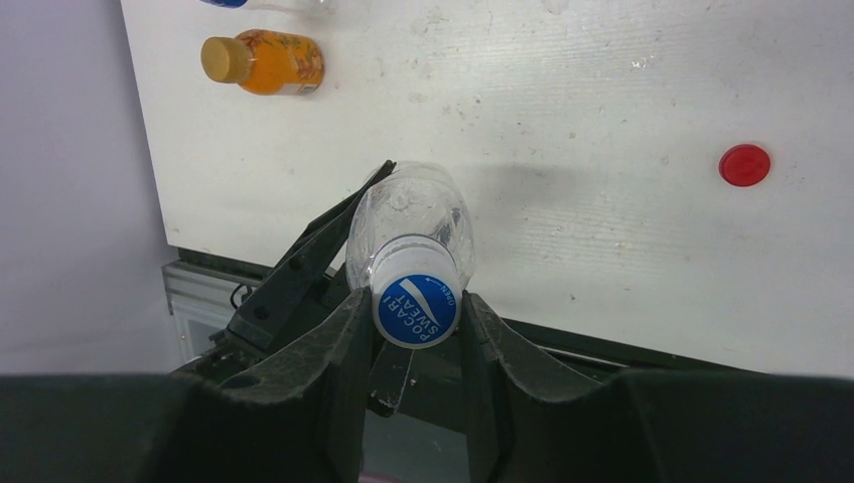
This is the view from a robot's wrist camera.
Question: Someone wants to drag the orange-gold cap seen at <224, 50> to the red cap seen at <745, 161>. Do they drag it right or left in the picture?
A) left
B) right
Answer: B) right

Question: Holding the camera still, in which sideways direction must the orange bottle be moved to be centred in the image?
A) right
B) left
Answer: A) right

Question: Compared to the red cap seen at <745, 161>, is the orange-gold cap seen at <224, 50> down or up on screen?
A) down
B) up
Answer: B) up

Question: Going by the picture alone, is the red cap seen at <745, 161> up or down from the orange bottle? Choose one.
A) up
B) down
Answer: B) down

